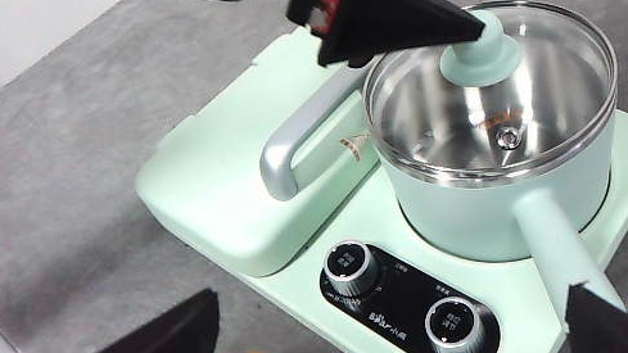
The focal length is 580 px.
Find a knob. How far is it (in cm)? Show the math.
Location: (453, 326)
Edge pixels: (429, 339), (481, 321)
Apparent span = sqrt((481 - 429)**2 + (339 - 321)**2) = 55 px
Actual span ~ 3.2 cm
Depth = focal length * actual span / apparent span = 580 * 3.2 / 55 = 33.7 cm
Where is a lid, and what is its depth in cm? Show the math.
Location: (491, 111)
Edge pixels: (371, 130), (615, 57)
Apparent span = sqrt((615 - 371)**2 + (130 - 57)**2) = 255 px
Actual span ~ 15.5 cm
Depth = focal length * actual span / apparent span = 580 * 15.5 / 255 = 35.3 cm
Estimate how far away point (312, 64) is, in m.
0.50
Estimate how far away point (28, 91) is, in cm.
78.3
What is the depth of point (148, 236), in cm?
55.0
